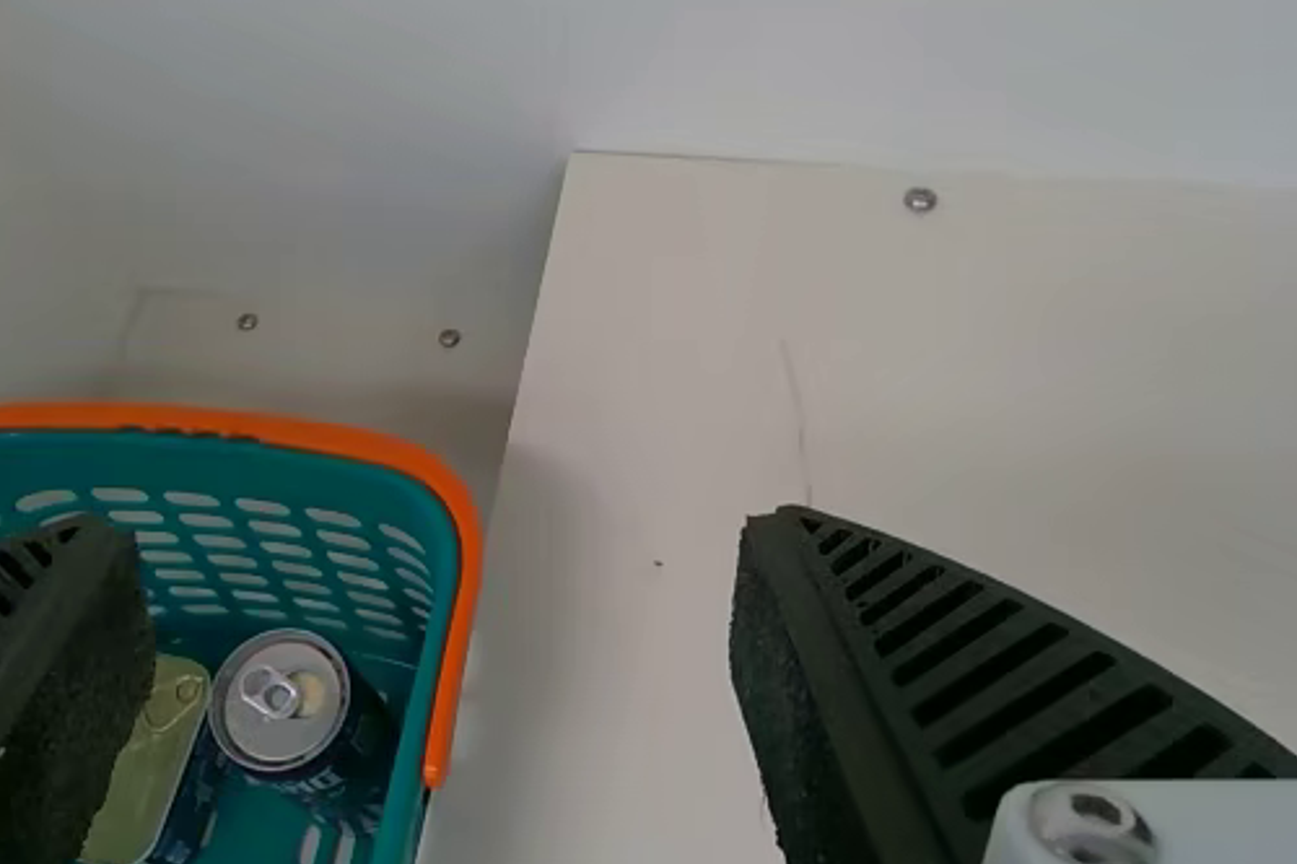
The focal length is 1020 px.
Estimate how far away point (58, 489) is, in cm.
45.0
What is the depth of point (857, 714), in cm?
8.4
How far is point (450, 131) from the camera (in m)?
0.514
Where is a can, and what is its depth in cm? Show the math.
Pixel: (297, 722)
Opposite edges: (275, 790), (344, 662)
Size in the image = √((344 - 275)² + (790 - 662)²) = 145 px
Actual size ≈ 5.4 cm
Depth = focal length × actual size / size in the image = 1020 × 5.4 / 145 = 38.0 cm
